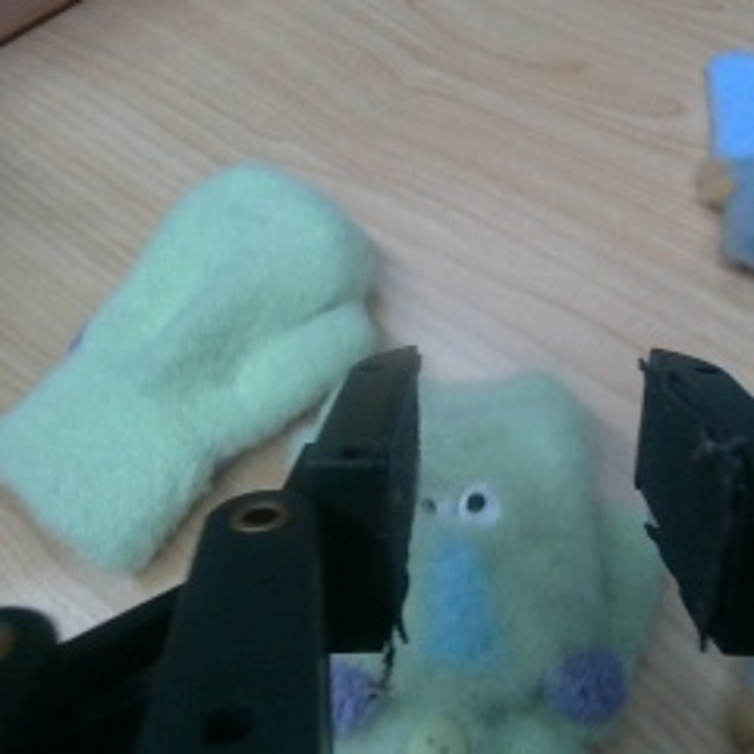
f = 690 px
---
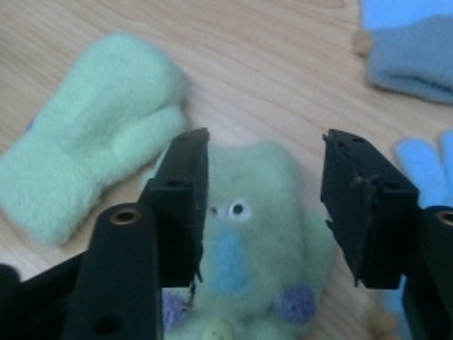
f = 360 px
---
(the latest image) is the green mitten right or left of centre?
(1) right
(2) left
(2)
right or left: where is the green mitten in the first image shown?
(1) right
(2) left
(2)
